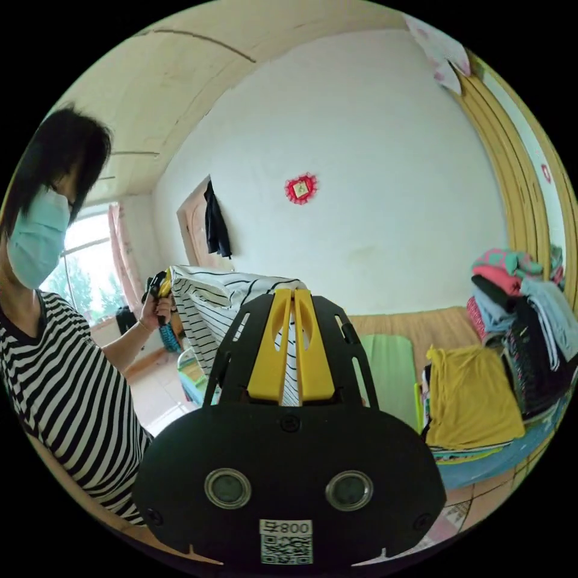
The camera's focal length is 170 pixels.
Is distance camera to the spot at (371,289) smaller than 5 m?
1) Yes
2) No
1

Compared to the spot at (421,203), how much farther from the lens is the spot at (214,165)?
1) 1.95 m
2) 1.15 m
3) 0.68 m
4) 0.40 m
2

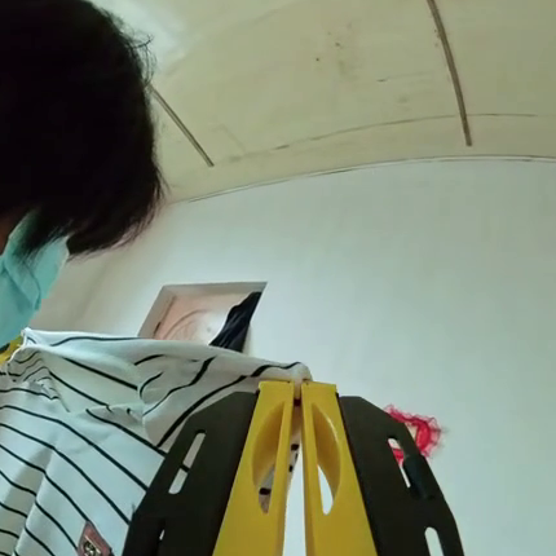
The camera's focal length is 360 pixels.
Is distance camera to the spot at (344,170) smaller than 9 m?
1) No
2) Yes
2

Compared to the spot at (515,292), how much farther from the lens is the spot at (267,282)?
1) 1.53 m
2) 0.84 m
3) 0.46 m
1

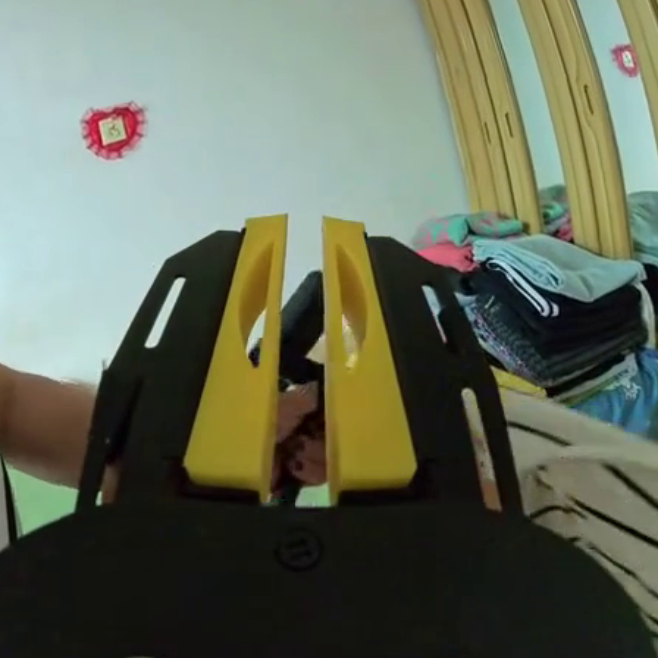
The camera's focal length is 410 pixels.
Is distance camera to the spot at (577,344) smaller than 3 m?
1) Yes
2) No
1

